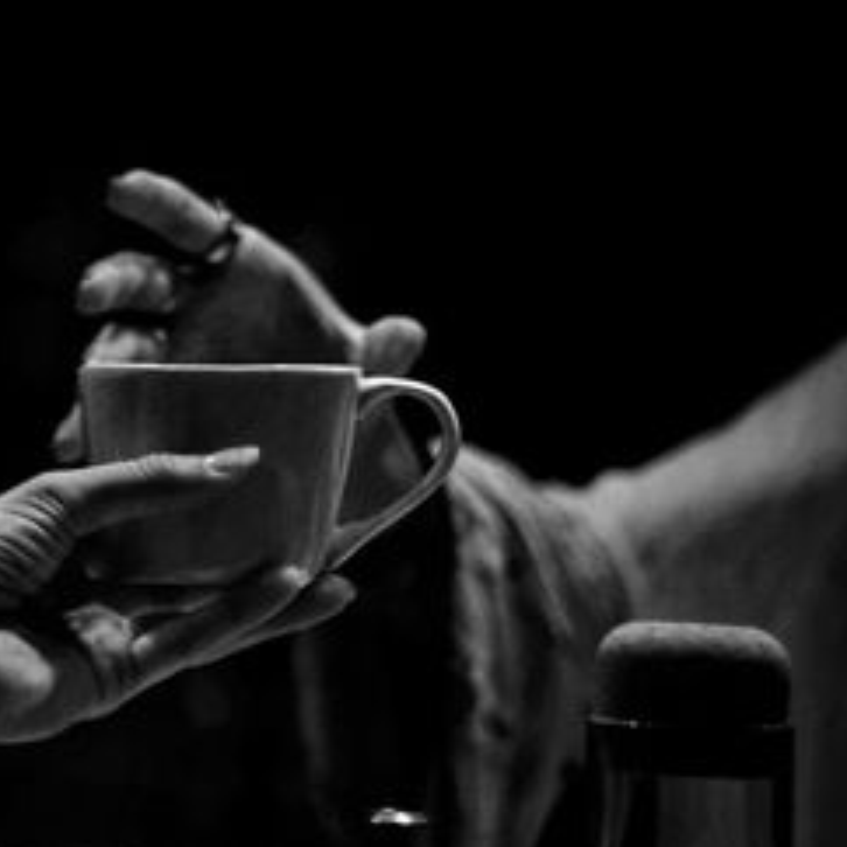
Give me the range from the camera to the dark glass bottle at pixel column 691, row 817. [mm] 995 millimetres
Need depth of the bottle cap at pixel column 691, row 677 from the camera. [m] 0.934 metres
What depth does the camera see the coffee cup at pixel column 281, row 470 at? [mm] 977 millimetres
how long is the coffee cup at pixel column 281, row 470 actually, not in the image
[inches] 4.7 inches
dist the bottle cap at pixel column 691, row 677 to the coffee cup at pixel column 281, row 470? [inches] 5.8 inches
